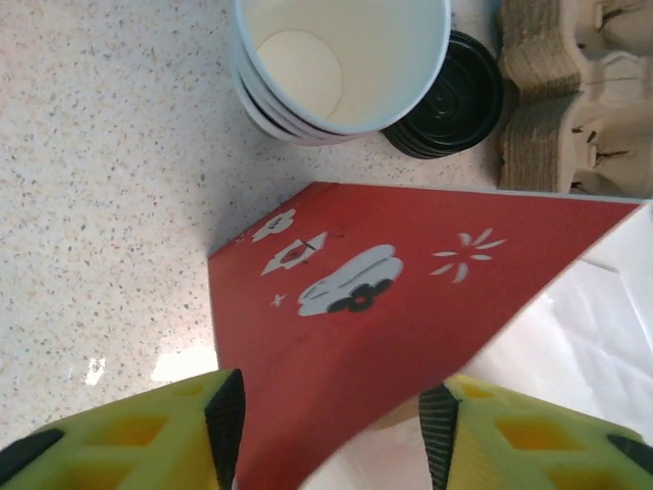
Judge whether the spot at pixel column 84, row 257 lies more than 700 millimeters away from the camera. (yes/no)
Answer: No
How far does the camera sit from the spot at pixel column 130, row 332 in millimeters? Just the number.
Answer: 315
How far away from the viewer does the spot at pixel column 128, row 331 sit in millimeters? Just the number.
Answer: 315
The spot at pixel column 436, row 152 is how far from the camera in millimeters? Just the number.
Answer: 304
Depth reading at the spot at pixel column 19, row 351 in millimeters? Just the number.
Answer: 297
